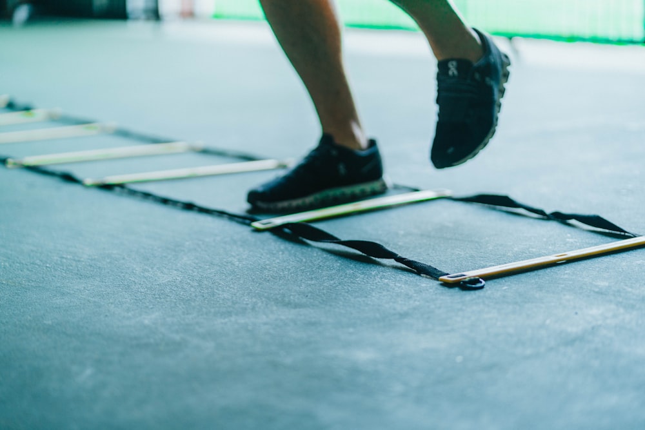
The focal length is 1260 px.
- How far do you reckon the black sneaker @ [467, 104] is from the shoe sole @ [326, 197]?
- 0.37 metres
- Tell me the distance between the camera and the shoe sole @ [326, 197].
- 2.55 metres
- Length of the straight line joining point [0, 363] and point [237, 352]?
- 0.33 metres
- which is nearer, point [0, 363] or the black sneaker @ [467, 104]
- point [0, 363]
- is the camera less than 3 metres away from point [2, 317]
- yes
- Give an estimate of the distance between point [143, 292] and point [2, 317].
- 0.22 metres
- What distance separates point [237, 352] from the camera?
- 1.77 metres
